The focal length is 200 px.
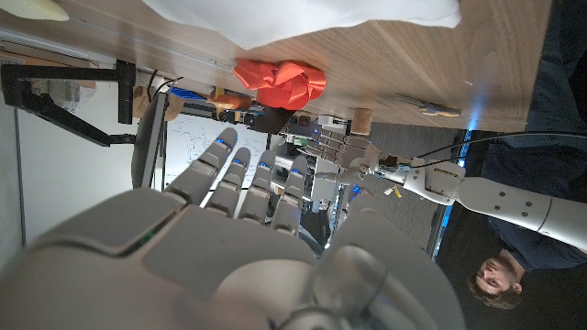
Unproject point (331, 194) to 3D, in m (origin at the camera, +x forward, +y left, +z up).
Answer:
(2.497, -0.517, -0.283)

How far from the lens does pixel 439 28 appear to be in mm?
187

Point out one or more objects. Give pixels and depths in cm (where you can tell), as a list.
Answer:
- napkin [303, 18]
- ribbon [279, 82]: 37.0 cm
- person [500, 269]

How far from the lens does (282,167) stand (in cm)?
279.1

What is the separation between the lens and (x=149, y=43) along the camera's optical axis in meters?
0.36

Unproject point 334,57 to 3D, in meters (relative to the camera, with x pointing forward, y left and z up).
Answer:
(0.293, -0.065, 0.150)

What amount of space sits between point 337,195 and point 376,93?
2193mm

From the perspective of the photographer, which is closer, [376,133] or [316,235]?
[376,133]

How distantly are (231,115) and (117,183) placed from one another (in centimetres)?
184.0

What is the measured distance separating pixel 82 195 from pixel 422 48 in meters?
2.70

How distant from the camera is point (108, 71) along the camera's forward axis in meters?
0.58

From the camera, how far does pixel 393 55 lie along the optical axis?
257 mm

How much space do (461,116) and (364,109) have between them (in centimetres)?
26.5

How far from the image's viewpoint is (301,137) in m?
2.47

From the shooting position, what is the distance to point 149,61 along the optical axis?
507 millimetres

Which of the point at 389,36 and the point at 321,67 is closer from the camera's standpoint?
the point at 389,36

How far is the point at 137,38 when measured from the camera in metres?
0.35

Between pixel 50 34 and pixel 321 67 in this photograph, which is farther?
pixel 50 34
